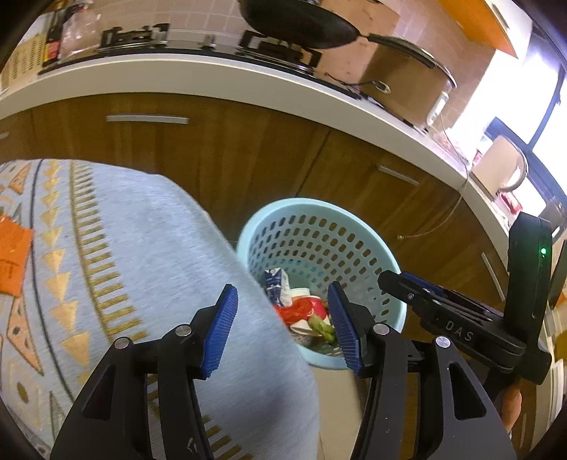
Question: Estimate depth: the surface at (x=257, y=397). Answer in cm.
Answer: 12.4 cm.

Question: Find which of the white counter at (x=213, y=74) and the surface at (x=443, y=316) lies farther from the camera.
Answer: The white counter at (x=213, y=74).

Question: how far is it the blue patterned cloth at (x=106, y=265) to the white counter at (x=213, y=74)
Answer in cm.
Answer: 25.8 cm.

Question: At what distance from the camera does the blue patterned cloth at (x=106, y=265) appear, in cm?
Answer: 13.3 cm.

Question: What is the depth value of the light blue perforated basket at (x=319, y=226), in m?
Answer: 0.402 m.

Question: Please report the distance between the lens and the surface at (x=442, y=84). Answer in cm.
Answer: 36.4 cm.

